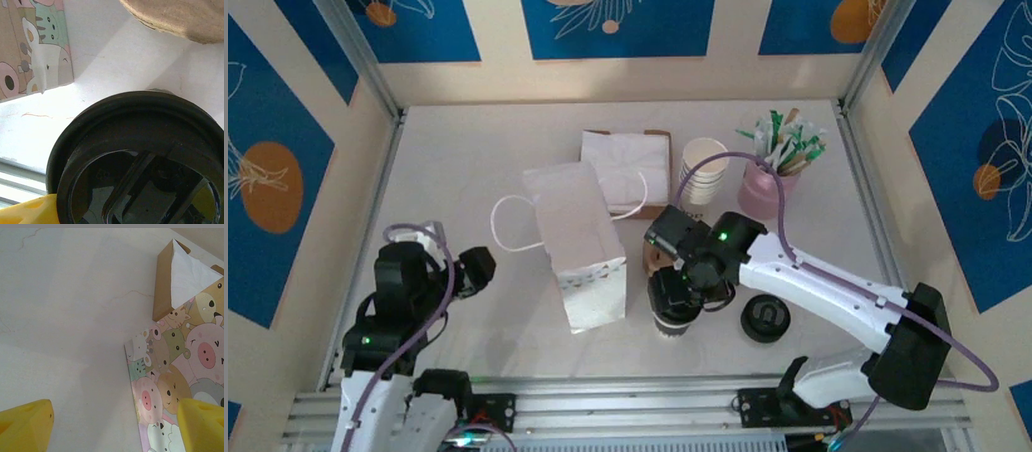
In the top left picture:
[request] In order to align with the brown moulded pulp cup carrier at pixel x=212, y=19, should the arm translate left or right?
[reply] Right
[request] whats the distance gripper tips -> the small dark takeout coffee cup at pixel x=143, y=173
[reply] 2.1 centimeters
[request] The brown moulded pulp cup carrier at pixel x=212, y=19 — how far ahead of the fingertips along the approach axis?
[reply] 5.7 centimeters
